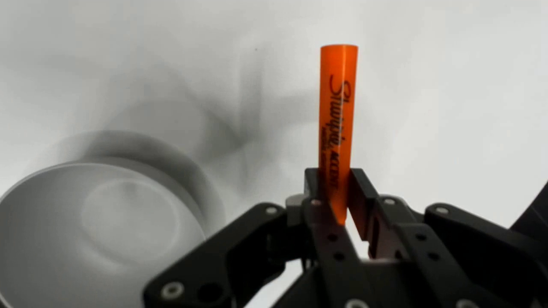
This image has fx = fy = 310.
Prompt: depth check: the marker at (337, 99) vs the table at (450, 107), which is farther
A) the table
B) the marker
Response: A

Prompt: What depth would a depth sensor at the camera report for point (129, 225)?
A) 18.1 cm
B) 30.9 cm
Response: B

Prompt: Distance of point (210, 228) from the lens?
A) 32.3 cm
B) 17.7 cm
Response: A

